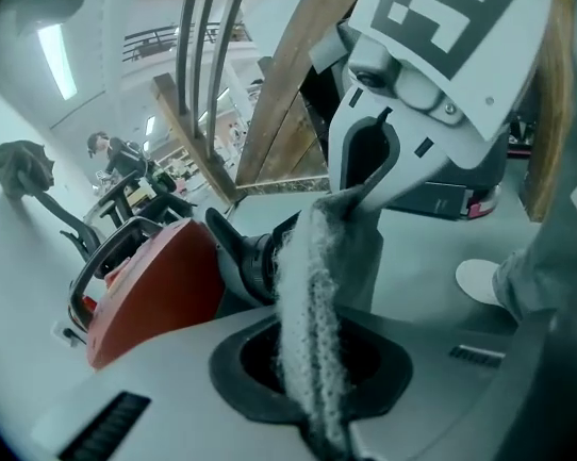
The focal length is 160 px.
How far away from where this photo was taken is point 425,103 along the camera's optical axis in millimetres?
55

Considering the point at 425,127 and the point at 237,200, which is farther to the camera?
the point at 237,200

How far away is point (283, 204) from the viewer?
43.07 inches

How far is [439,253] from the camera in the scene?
0.400 m

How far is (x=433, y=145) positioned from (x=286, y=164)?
100.6 cm

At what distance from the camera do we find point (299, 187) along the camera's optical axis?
1070mm

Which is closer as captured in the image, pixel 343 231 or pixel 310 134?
pixel 343 231

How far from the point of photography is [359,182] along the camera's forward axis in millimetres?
143

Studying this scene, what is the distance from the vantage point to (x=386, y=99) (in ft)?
0.253

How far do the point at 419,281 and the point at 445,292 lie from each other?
0.272ft

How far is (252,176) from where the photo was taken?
50.84 inches

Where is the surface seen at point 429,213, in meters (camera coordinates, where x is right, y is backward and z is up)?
(0.545, -0.492, 0.063)

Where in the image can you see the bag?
[311, 305]

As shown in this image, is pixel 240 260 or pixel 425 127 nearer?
pixel 425 127

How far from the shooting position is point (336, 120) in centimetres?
11.9

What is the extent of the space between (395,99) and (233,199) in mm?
1585

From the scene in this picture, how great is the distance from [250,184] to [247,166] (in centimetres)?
18.6

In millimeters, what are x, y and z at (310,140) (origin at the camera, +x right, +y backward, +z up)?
(109, -771, 477)
